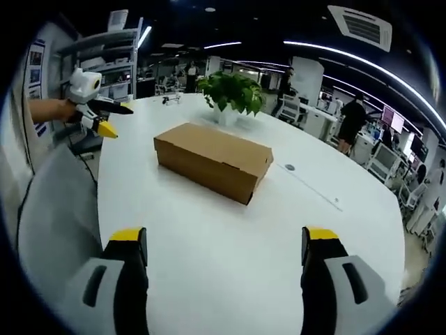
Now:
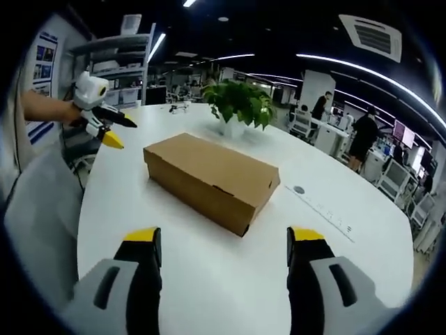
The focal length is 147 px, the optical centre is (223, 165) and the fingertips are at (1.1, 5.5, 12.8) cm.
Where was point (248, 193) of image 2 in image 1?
[251, 167]
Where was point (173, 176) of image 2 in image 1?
[184, 159]
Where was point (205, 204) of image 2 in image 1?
[213, 180]
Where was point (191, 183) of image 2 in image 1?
[201, 163]
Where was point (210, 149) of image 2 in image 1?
[214, 135]
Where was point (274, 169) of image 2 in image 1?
[268, 149]
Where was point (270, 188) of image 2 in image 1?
[266, 163]
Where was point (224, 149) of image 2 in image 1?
[225, 134]
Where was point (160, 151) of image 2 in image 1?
[170, 138]
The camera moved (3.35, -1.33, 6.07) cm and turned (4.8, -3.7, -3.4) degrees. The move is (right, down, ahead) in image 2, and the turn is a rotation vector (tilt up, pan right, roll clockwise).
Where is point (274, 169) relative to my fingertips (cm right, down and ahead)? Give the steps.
Match in image 1: (268, 149)
Lens distortion: small
With the camera's turn undone = (268, 149) rotated by (-4.8, 3.7, 3.4) degrees = (279, 164)
Parallax in x = 279 - 274 = 5 px, too small to triangulate
Depth by eye ≈ 32.1 cm
Right of the camera ≈ 11.7 cm
Down from the camera ≈ 1.0 cm
Offset = (right, down, depth) - fingertips = (11.7, 1.0, 32.1) - (1.1, 5.5, 12.8) = (10.6, -4.5, 19.3) cm
Is that point where the fingertips would close? no
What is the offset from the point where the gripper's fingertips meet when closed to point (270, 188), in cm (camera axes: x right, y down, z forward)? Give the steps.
Match in image 1: (266, 163)
Lens distortion: small
With the camera's turn undone = (266, 163) rotated by (-4.8, 3.7, 3.4) degrees = (276, 178)
Parallax in y = 178 - 188 = -10 px
Pixels from centre = 178 - 165 = 13 px
Depth = (focal length * move down - pixels from centre * move ahead) / parallax = (147 * (-1.33) - 13 * 6.07) / (-10) = (-195.51 - 78.91) / (-10) = -274.42 / (-10) = 27.4 cm
Right of the camera ≈ 9.2 cm
Down from the camera ≈ 4.5 cm
Offset = (right, down, depth) - fingertips = (9.2, 4.5, 27.4) - (1.1, 5.5, 12.8) = (8.1, -1.0, 14.6) cm
Is that point where the fingertips would close? no
